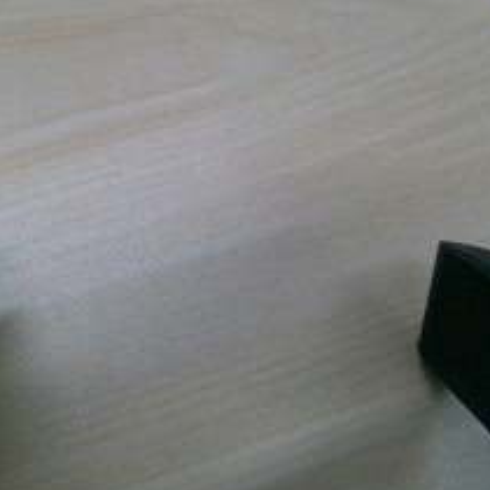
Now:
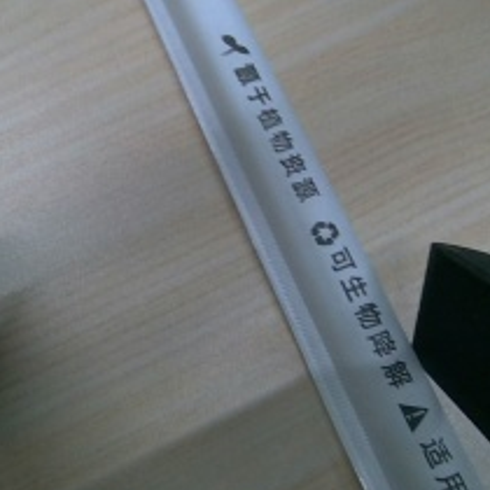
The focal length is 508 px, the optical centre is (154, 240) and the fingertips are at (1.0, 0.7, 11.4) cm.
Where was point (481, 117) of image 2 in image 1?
out of view
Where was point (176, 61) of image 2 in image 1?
out of view
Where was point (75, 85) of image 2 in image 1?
[476, 93]
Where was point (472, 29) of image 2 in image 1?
out of view
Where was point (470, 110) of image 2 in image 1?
out of view
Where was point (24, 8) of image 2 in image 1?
[410, 28]
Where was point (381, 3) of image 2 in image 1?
out of view
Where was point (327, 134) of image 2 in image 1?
out of view
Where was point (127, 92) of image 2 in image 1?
out of view
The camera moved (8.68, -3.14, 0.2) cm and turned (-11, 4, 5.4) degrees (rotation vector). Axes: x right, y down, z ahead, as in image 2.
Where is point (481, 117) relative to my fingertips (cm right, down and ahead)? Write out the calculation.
In image 1: out of view, so can't triangulate
Estimated depth ≈ 12.2 cm
Right of the camera = (x − centre x) × depth / focal length = (481 − 154) × 12.2 / 508 = 7.9 cm
Down from the camera = (y − centre y) × depth / focal length = (117 − 240) × 12.2 / 508 = -3.0 cm
Offset = (right, down, depth) − fingertips = (7.9, -3.0, 12.2) − (1.0, 0.7, 11.4) = (6.9, -3.7, 0.8) cm
Is that point where the fingertips would close? no
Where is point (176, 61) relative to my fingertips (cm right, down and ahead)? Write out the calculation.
In image 1: out of view, so can't triangulate
Estimated depth ≈ 12.2 cm
Right of the camera = (x − centre x) × depth / focal length = (176 − 154) × 12.2 / 508 = 0.5 cm
Down from the camera = (y − centre y) × depth / focal length = (61 − 240) × 12.2 / 508 = -4.3 cm
Offset = (right, down, depth) − fingertips = (0.5, -4.3, 12.2) − (1.0, 0.7, 11.4) = (-0.5, -5.0, 0.8) cm
Is that point where the fingertips would close? no
